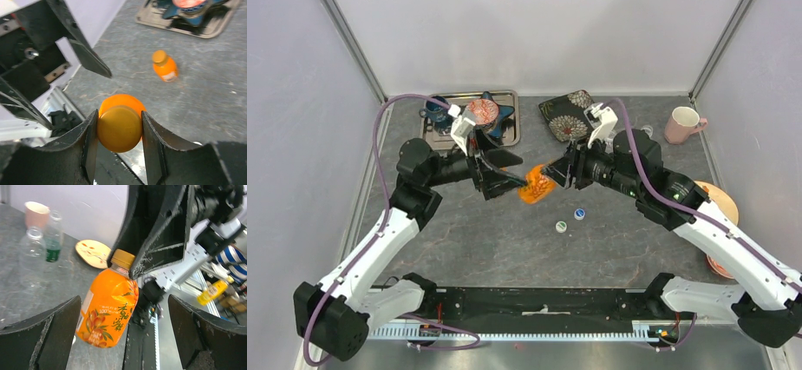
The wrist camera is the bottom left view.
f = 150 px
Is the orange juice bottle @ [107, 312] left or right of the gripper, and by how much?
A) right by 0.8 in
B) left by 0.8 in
B
